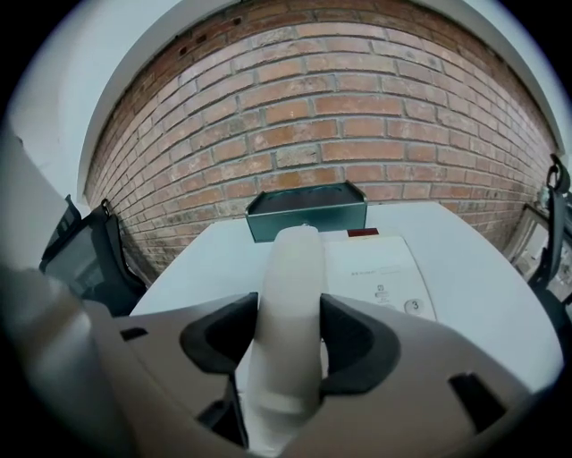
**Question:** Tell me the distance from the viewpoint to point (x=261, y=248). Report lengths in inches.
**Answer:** About 11.5 in.

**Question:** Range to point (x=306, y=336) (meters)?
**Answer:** Maybe 0.073 m.

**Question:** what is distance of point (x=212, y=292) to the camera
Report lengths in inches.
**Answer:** Estimated at 8.1 in.

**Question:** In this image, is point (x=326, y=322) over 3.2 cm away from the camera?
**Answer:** Yes

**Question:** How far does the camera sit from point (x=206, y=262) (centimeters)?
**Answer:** I'd say 28.0 cm.

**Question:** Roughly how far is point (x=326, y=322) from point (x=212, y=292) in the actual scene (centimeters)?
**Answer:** About 21.0 cm, straight-line.

